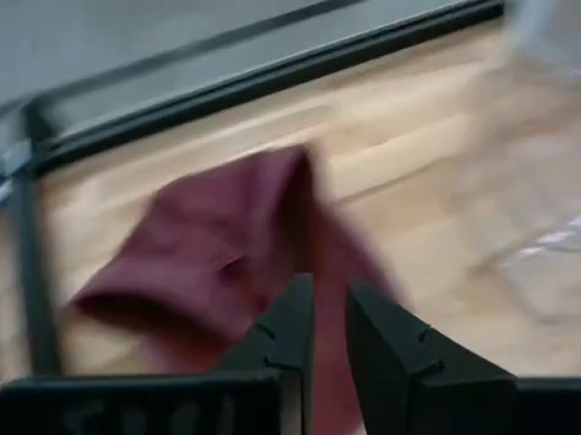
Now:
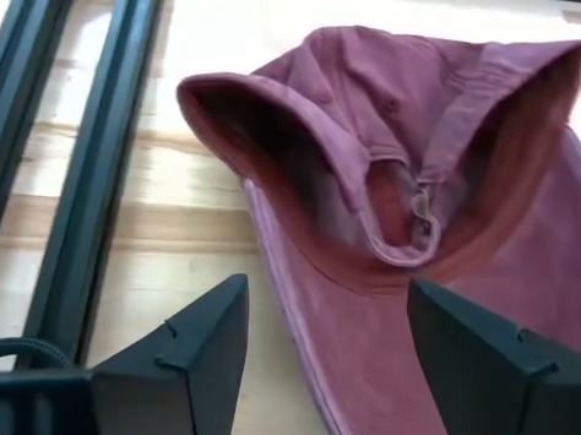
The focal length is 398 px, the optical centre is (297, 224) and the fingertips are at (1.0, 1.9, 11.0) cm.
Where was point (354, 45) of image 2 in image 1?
[184, 194]
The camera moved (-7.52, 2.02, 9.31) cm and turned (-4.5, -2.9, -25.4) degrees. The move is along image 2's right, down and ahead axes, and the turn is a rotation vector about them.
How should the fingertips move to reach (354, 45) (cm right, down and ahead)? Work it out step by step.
In image 1: (184, 194)
Lens distortion: small
Without the rotation = (184, 194) rotated by (4.5, 2.9, 25.4) degrees = (234, 122)
Shift in x = 234 − 354 = -120 px
Pixels from centre = 234 − 297 = -63 px
Depth = (focal length × move right − pixels from centre × move ahead) / shift = (398 × (-7.52) − (-63) × 9.31) / (-120) = (-2992.96 − (-586.53)) / (-120) = -2406.43 / (-120) = 20.1 cm
Right of the camera = (x − centre x) × depth / focal length = (354 − 297) × 20.1 / 398 = 2.9 cm
Down from the camera = (y − centre y) × depth / focal length = (45 − 224) × 20.1 / 398 = -9.0 cm
Offset = (right, down, depth) − fingertips = (2.9, -9.0, 20.1) − (1.0, 1.9, 11.0) = (1.9, -10.9, 9.1) cm
Would closing now pinch that exact spot? no
